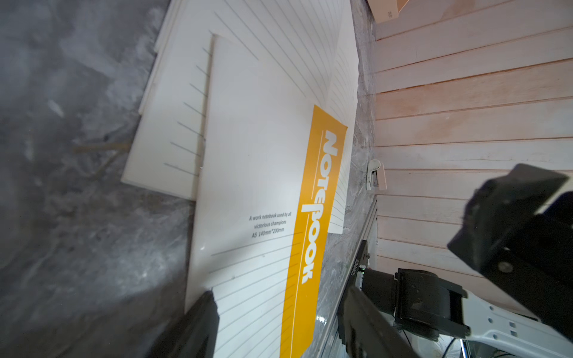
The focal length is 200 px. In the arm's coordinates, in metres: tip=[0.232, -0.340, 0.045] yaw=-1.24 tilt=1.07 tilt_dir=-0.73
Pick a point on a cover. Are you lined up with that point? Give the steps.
Cover: at (257, 155)
Going straight down, the gripper lands at: (235, 279)
Gap right in the image ≈ 0.011 m
Gap up in the image ≈ 0.065 m
Image right, in the arm's axes = (cos(yaw), sin(yaw)) = (cos(-1.24), sin(-1.24)) = (0.325, -0.946)
Image up, in the arm's axes = (-sin(yaw), cos(yaw)) = (0.946, 0.325)
Move = gap right × image right + gap up × image up = 0.011 × (0.325, -0.946) + 0.065 × (0.946, 0.325) = (0.065, 0.011) m
New position = tip + move = (0.232, -0.340) + (0.065, 0.011) = (0.297, -0.329) m
Length of the move = √(0.065² + 0.011²) = 0.066 m
Lined up (within 0.02 m)? 0.066 ≥ 0.02, so no
